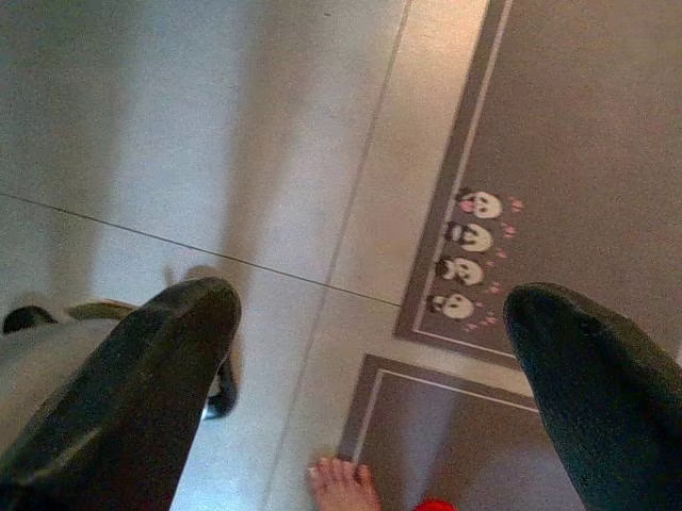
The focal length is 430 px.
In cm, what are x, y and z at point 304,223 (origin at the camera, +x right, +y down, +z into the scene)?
(-5.3, -4.1, 61.1)

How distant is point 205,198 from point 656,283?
0.663 m

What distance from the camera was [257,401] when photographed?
0.630 metres

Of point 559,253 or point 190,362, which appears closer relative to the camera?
point 190,362

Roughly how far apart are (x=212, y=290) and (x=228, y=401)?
23.44 inches

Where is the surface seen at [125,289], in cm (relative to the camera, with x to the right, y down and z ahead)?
(-31.1, 5.3, 61.6)

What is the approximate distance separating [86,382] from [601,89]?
724 millimetres

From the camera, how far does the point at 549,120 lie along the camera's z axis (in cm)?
60.8

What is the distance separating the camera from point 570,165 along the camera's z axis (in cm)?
61.1

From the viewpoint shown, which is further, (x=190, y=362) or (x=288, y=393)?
(x=288, y=393)

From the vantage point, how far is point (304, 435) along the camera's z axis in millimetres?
636

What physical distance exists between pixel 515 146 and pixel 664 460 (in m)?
0.610

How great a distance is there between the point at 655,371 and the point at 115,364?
0.080 meters

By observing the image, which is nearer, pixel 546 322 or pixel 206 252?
pixel 546 322

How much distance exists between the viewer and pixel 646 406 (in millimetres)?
61

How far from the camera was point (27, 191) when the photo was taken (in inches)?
23.83

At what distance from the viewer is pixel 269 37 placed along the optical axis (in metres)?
0.593

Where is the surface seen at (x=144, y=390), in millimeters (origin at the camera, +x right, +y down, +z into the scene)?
(-29, 20, 63)

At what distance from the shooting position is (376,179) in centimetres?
61.0

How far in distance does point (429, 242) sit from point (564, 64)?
0.314 metres

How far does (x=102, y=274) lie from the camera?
0.614 m
